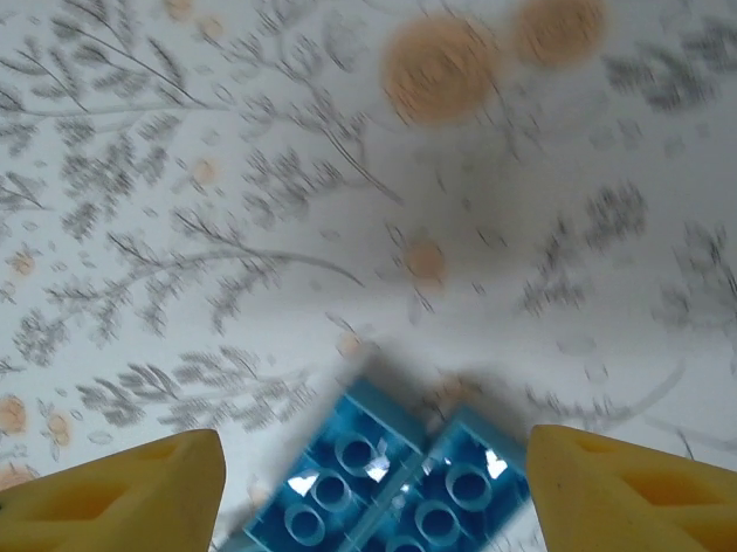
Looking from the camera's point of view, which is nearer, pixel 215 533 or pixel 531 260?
pixel 531 260

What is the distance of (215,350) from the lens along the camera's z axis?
0.596 ft

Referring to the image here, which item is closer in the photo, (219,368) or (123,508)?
(123,508)

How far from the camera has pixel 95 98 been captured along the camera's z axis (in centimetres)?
18.8

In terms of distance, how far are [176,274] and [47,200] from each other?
0.070m

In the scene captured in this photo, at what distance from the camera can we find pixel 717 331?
14.3cm

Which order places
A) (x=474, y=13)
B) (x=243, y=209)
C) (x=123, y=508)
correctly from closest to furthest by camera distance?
(x=123, y=508) → (x=474, y=13) → (x=243, y=209)

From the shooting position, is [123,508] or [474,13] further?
[474,13]

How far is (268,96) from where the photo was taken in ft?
0.562

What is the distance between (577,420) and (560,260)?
55 mm

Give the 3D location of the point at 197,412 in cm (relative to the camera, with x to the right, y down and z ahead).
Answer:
(-7.0, 5.5, 18.5)

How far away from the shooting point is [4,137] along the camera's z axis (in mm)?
199

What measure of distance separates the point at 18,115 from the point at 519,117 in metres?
0.209

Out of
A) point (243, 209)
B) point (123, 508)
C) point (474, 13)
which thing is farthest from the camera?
point (243, 209)

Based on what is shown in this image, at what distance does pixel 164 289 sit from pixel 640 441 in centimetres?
18.4

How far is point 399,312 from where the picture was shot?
165 mm

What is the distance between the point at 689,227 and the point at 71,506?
17.2 cm

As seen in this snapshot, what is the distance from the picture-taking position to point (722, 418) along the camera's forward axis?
144 millimetres

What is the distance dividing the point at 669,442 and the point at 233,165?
18.2 cm

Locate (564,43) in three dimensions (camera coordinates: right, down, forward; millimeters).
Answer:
(64, -76, 148)

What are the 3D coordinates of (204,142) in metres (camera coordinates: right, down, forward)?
(-0.064, -0.052, 0.178)

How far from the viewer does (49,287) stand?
19.8cm

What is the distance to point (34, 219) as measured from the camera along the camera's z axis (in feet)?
0.649
